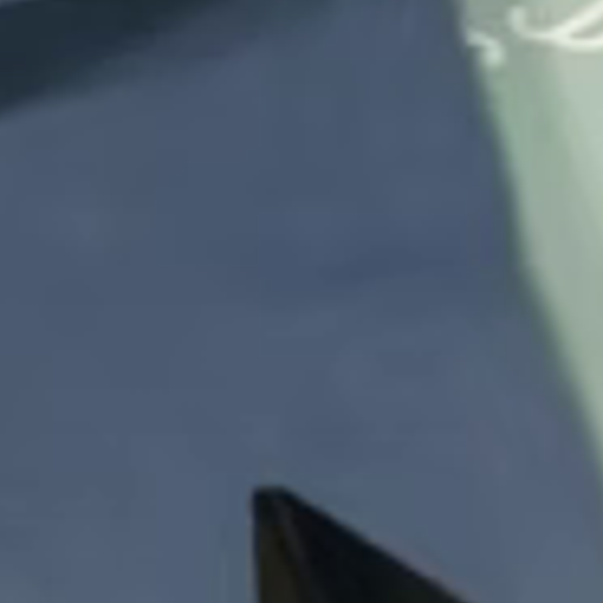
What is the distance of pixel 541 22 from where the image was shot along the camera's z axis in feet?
0.80

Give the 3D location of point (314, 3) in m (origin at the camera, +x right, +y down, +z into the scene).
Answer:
(0.002, -0.052, 0.261)

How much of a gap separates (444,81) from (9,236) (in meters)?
0.11

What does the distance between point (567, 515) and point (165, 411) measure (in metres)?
0.08

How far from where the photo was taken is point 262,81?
0.27 meters

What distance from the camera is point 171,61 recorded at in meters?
0.28

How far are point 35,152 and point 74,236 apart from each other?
19 millimetres

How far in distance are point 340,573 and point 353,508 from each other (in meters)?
0.12

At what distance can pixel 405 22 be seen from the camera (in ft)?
0.83

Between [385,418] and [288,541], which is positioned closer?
[288,541]

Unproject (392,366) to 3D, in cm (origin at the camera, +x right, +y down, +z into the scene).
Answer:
(1.6, 1.2, 27.6)

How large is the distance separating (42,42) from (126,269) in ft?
0.16

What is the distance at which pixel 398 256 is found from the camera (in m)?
0.27

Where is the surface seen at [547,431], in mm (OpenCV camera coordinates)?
(41, 22, 266)

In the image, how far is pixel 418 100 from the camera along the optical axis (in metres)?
0.26

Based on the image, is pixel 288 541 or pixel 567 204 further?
pixel 567 204

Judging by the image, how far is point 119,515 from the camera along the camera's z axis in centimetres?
32.2

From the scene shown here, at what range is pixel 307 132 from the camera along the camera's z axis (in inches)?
10.62

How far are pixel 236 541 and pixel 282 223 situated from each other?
7.1 cm

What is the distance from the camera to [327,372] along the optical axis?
28.4 cm

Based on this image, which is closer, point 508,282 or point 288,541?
point 288,541
